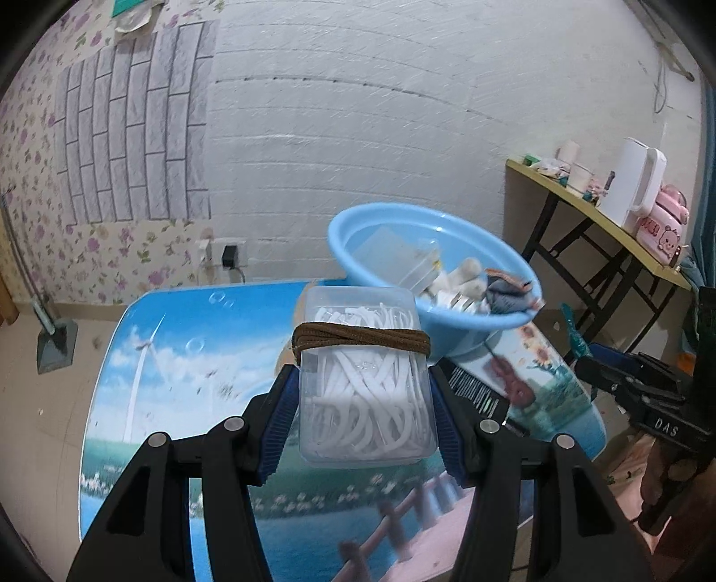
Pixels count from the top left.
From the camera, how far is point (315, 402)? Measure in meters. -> Roughly 0.099 m
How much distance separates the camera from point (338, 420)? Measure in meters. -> Roughly 0.096 m
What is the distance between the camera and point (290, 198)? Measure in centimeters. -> Roughly 70.0 cm
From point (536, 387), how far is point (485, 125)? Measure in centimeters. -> Roughly 72.0 cm
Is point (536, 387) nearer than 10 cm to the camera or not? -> No
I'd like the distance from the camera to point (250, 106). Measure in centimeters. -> Roughly 51.2 cm
